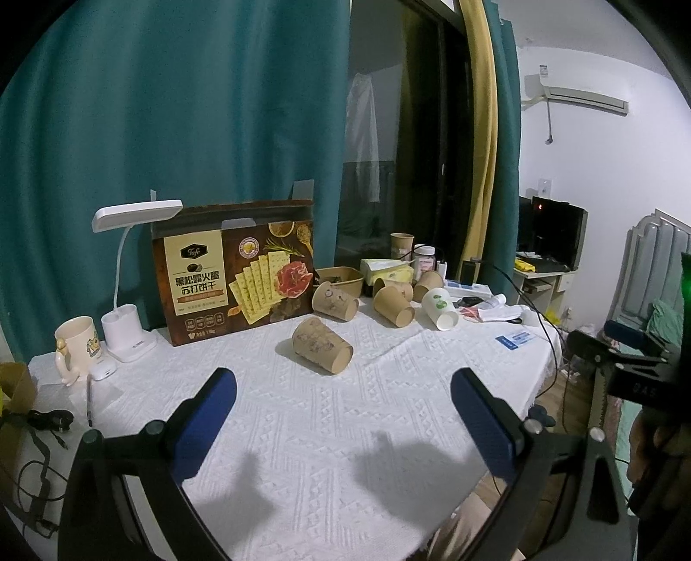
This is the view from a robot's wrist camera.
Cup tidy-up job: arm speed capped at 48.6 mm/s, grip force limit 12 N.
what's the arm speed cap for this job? 48.6 mm/s
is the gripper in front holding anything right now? No, nothing
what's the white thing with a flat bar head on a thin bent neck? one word Lamp
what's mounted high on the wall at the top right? It's a white air conditioner unit.
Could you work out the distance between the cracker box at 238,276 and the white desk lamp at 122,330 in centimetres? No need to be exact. 27 centimeters
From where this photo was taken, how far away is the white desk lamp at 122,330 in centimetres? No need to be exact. 38 centimeters
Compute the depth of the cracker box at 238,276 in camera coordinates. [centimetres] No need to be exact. 48 centimeters
